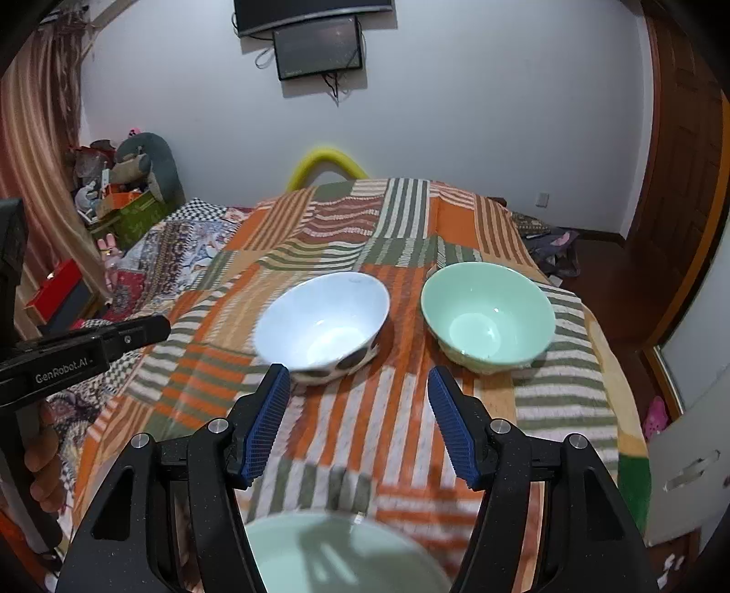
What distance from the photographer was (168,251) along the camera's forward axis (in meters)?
0.775

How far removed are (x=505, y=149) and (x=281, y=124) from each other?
1.183 meters

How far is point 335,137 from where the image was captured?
48.82 inches

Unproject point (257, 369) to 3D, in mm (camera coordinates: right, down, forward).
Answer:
(-115, 76, 305)

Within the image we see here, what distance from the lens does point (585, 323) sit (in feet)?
0.910

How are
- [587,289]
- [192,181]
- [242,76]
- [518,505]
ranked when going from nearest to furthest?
[518,505]
[242,76]
[587,289]
[192,181]

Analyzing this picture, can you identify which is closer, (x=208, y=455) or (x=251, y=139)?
(x=208, y=455)

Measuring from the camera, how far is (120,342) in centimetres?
12.2

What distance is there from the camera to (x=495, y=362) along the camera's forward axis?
0.211 m

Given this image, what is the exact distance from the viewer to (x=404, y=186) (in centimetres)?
65.1

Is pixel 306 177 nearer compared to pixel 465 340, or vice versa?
pixel 465 340

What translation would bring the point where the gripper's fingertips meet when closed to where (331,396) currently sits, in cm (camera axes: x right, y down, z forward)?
(-2.5, 5.0, 12.4)

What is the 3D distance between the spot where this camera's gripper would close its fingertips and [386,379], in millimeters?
136

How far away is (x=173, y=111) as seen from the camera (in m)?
1.066

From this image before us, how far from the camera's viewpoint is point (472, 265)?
31.1 centimetres

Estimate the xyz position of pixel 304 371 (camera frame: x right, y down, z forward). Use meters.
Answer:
(-0.046, 0.059, 0.238)

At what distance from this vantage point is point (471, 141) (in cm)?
119.2

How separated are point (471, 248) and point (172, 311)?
24.24 inches

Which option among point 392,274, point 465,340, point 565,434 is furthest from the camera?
point 392,274

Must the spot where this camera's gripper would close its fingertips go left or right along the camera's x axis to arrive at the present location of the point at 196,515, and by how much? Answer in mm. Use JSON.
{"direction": "left", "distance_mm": 38}

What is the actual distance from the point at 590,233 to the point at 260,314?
6.991ft

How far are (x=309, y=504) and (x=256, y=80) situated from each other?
1.587 metres

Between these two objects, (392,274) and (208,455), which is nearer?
(208,455)

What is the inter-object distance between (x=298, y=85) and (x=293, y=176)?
0.502m

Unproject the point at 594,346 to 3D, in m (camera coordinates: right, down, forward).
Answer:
(0.295, 0.053, 0.255)

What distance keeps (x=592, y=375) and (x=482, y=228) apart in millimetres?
411

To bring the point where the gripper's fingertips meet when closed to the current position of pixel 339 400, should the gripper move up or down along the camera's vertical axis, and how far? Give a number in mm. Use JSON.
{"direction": "down", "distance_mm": 53}
